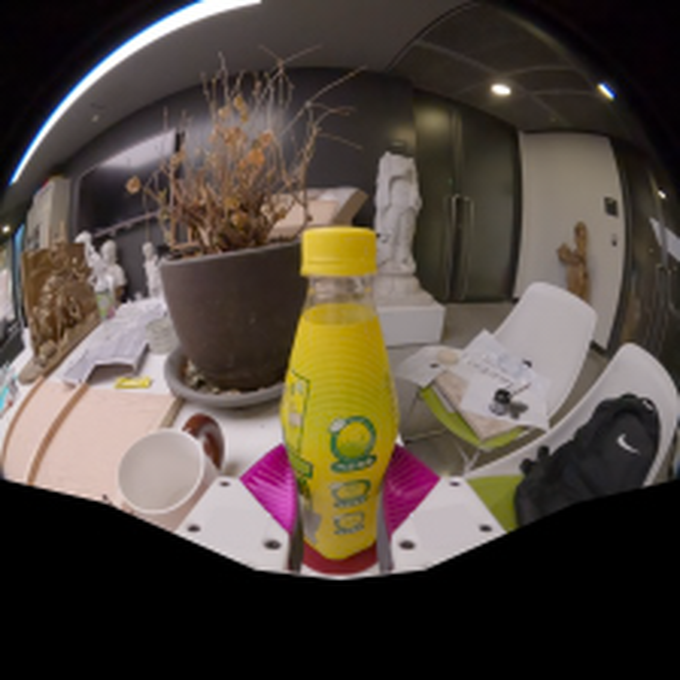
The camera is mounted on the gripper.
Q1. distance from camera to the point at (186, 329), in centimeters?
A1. About 30.4 cm from the camera.

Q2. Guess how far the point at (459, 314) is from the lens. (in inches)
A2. The depth is 111.0 in.

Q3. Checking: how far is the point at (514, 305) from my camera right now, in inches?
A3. Looks like 125.5 in.

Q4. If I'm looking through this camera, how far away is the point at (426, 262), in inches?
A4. It's roughly 111.1 in from the lens.

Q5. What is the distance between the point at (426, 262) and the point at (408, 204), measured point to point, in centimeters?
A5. I'd say 112.1 cm.

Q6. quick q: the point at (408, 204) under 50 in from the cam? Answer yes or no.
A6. No

